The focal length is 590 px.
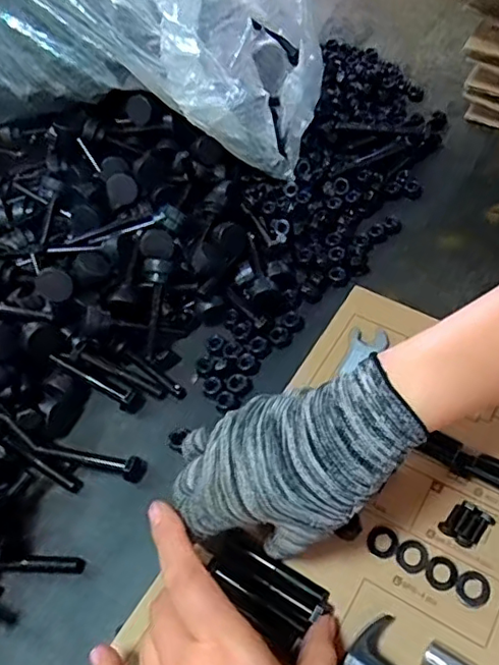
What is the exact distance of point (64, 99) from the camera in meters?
0.565

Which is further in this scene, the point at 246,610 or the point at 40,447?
the point at 40,447

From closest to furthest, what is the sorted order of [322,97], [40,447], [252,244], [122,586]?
[122,586] < [40,447] < [252,244] < [322,97]

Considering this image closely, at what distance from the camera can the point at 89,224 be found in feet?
1.751

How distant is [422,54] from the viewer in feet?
2.078

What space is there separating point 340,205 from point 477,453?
0.250 meters

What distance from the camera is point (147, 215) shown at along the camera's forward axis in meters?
0.526

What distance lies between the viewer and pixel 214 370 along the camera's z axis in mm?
461

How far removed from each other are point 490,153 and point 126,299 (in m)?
0.365

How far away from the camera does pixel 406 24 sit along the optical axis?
0.696m

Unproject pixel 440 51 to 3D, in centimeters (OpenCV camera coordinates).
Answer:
(21.6, -31.8, 63.0)

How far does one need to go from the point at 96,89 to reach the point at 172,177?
10.0 cm

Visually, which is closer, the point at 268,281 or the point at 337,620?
the point at 337,620

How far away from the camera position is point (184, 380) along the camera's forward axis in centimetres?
46.5

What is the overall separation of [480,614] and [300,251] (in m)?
0.302

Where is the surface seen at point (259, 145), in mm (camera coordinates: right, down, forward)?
(11, -167, 523)

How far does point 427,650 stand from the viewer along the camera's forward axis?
31.6 centimetres

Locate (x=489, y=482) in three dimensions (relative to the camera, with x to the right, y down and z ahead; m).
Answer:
(0.155, 0.096, 0.360)

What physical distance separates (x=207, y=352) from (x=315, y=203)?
165mm

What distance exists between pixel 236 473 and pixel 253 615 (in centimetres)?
10.6

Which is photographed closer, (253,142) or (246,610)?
(246,610)

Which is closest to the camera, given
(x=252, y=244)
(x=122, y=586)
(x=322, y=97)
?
(x=122, y=586)

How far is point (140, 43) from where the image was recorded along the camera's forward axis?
519mm
